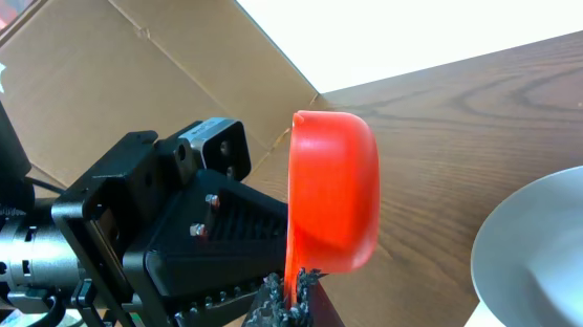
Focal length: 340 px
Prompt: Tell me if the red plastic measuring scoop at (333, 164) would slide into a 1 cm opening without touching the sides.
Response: no

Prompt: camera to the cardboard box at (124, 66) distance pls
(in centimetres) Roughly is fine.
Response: 80 cm

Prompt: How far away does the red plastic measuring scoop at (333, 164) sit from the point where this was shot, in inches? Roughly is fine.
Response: 4 in

